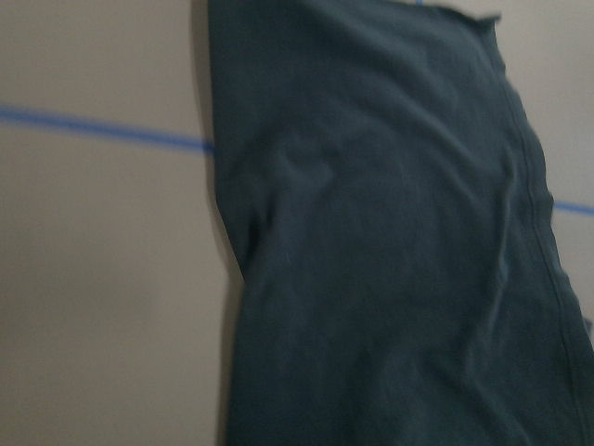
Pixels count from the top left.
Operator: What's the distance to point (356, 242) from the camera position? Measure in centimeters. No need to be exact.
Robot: 35 centimeters
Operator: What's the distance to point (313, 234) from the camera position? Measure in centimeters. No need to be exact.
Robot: 34 centimeters
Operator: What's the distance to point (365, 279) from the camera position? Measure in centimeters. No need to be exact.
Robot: 35 centimeters
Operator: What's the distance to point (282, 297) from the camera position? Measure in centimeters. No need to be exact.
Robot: 32 centimeters
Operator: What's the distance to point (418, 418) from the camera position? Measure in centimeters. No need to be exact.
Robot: 32 centimeters
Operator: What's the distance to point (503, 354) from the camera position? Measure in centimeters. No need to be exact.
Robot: 37 centimeters
